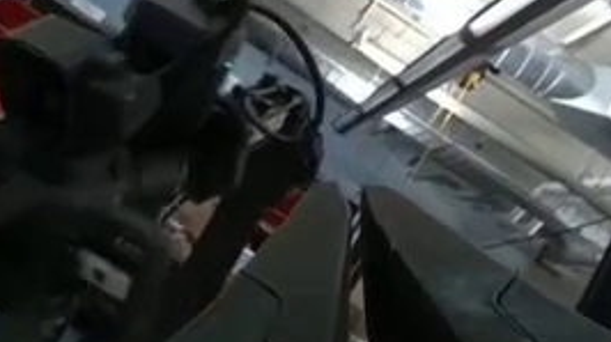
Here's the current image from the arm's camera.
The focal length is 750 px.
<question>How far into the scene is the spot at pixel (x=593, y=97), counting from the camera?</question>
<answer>Roughly 3.23 meters</answer>
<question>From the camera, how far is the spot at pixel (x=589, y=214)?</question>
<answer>Roughly 4.38 meters</answer>
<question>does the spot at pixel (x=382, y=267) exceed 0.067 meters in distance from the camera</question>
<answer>Yep</answer>
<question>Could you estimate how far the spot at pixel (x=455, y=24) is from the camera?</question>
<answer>Roughly 3.37 meters</answer>
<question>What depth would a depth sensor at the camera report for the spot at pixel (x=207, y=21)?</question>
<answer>Roughly 0.37 meters</answer>
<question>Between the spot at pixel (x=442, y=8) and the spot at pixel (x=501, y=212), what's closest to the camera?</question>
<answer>The spot at pixel (x=442, y=8)</answer>
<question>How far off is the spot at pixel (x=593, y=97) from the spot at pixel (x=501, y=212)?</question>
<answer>Roughly 1.49 meters</answer>
